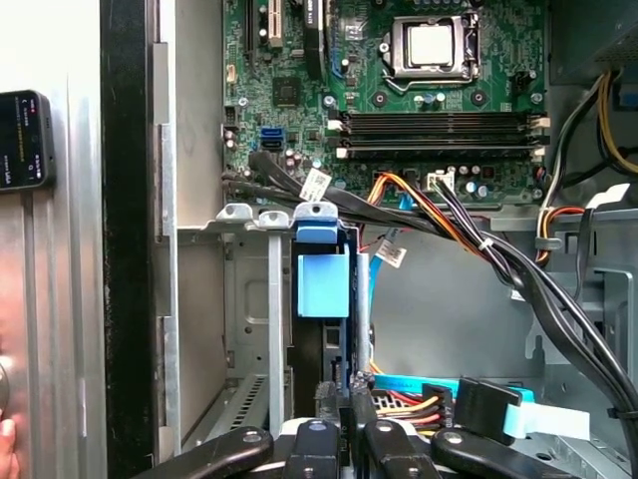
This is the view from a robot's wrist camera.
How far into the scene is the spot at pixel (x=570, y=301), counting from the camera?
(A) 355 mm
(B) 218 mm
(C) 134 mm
(B) 218 mm
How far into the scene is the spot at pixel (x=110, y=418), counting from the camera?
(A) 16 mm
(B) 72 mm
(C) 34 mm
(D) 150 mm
(D) 150 mm
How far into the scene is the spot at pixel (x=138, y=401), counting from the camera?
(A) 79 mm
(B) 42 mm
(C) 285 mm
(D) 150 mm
(D) 150 mm
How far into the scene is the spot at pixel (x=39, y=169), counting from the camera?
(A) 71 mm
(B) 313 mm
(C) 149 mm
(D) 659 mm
(B) 313 mm
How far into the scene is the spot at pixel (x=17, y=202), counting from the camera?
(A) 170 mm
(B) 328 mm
(B) 328 mm
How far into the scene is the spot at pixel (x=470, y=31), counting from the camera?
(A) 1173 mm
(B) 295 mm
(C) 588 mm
(B) 295 mm
